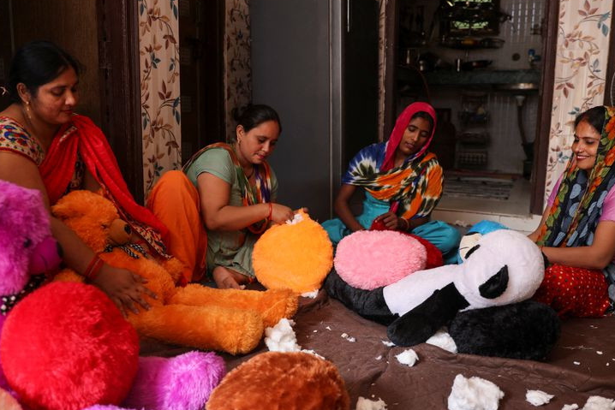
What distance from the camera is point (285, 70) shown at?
12.0 feet

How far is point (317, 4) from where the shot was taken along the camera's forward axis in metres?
3.53

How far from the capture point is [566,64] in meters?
3.63

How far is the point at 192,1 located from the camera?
3.66 meters

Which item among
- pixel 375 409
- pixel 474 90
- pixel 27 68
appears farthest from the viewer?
pixel 474 90

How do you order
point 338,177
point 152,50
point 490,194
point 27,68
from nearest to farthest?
point 27,68
point 152,50
point 338,177
point 490,194

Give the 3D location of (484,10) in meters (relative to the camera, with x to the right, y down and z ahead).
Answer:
(1.78, -1.95, 6.07)

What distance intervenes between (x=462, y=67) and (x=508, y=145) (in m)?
0.96

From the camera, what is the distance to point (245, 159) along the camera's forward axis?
2.59 metres

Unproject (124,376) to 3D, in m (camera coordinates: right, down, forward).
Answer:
(-0.41, 0.38, 1.31)

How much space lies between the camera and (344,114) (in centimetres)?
353

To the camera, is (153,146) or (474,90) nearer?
(153,146)

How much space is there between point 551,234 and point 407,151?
80 centimetres

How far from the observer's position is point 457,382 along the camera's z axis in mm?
1542

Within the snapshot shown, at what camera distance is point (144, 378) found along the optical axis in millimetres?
1427

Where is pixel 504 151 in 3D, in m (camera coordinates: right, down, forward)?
(2.07, -0.56, 6.31)

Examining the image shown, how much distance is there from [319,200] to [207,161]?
1.22m

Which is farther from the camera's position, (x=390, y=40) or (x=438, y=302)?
(x=390, y=40)

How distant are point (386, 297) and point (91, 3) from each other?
186 cm

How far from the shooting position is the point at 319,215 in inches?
141

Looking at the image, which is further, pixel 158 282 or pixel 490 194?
pixel 490 194

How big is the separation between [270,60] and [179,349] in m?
2.38

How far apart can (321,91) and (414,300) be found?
1.90m
